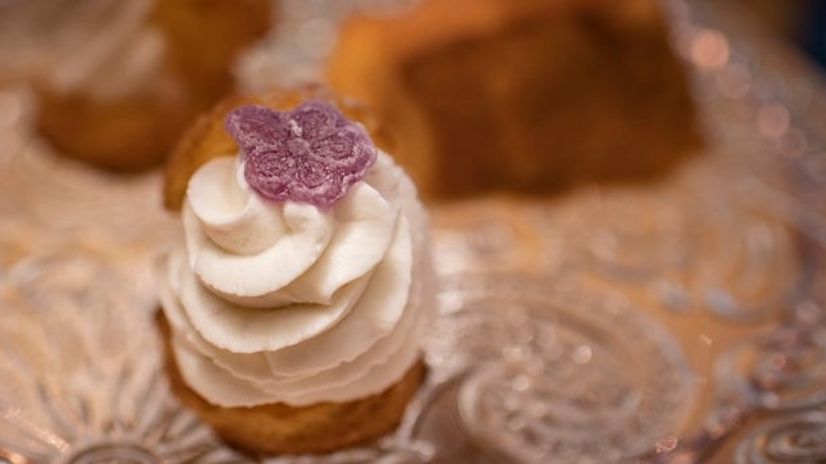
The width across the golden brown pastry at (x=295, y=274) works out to 4.2 cm.
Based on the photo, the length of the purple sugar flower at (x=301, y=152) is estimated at 2.3 cm.
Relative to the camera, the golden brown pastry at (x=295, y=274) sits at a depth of 27.7 cm.
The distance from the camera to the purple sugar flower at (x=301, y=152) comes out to 28.1 cm.
